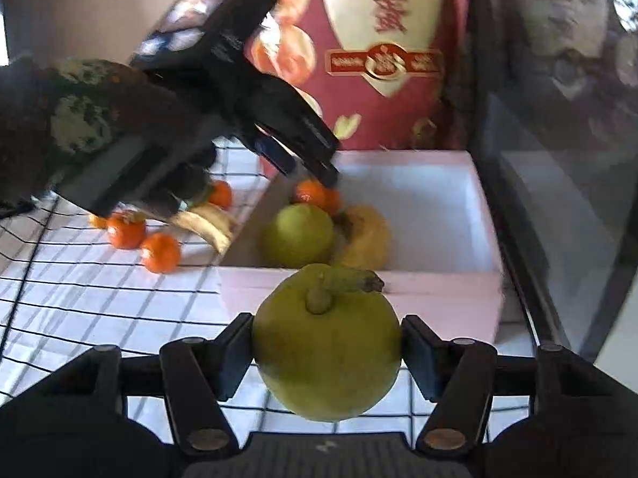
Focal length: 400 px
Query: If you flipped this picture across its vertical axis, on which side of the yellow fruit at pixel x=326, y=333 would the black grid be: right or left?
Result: Right.
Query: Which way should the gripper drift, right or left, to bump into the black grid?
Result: Left.
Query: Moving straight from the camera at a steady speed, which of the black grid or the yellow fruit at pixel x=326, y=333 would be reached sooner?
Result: The yellow fruit.
